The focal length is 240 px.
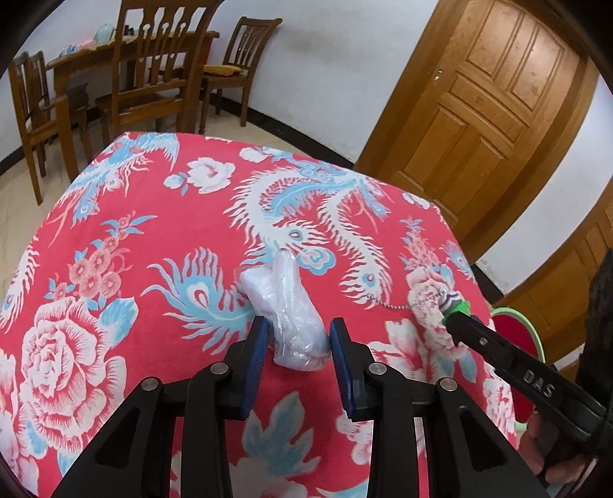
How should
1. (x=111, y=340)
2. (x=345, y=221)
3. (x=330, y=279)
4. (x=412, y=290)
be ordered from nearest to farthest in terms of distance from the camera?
(x=111, y=340) → (x=330, y=279) → (x=412, y=290) → (x=345, y=221)

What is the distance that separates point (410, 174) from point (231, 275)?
157.3 cm

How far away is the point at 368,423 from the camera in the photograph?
5.40 inches

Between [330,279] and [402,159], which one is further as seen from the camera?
[402,159]

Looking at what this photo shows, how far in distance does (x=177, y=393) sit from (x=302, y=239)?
182mm

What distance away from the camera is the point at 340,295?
0.659ft

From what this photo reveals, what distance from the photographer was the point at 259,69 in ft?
4.319

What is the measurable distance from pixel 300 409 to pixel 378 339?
8.9cm

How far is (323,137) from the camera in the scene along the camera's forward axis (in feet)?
4.694

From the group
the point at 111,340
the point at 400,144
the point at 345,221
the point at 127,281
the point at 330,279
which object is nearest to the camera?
the point at 111,340

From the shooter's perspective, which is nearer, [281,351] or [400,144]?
[281,351]

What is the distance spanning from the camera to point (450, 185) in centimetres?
125.6

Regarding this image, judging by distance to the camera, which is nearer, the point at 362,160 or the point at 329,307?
the point at 329,307

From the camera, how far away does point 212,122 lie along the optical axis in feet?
4.972

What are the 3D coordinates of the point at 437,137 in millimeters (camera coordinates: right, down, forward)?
(854, -780, 1146)

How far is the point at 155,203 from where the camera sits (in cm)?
19.7

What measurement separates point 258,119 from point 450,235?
176.7 cm

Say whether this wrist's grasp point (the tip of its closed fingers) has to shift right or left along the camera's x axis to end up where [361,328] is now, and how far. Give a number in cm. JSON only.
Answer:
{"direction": "right", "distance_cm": 5.0}

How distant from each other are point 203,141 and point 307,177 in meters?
0.161

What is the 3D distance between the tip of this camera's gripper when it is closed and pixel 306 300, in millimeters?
14

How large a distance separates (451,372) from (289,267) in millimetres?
196

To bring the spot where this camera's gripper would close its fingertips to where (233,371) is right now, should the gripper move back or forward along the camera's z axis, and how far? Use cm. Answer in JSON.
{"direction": "back", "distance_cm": 5.4}

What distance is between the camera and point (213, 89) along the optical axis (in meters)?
1.112

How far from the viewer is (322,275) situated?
0.684 ft

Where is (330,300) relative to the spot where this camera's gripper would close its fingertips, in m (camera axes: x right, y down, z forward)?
(0.025, -0.003, 0.064)

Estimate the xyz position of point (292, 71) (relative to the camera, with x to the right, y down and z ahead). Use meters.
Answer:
(-0.055, -1.301, 1.227)

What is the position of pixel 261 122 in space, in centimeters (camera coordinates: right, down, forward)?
(-30.7, -110.1, 160.8)
